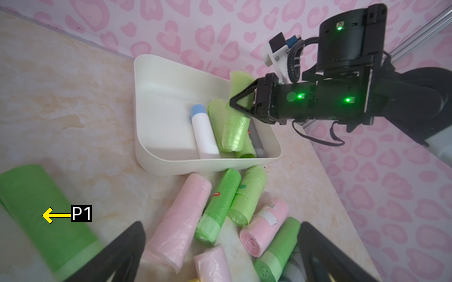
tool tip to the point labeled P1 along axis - 2in
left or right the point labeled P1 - Left
